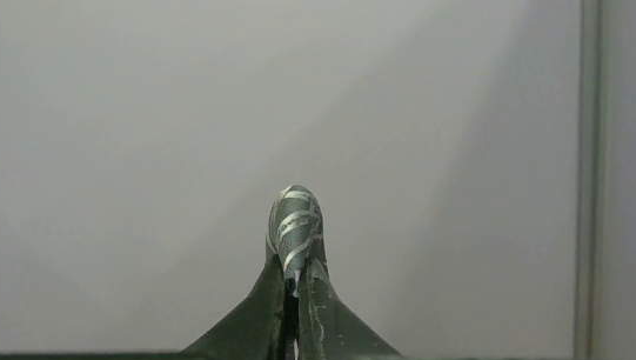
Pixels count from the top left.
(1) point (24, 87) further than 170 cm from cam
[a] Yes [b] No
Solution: b
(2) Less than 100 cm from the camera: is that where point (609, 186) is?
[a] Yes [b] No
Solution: a
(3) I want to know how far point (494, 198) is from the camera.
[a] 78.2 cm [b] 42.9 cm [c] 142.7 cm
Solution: a
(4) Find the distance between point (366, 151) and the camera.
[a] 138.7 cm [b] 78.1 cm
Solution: b
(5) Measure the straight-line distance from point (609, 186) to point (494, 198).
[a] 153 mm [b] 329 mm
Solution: a
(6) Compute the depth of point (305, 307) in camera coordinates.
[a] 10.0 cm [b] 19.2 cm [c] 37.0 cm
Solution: a
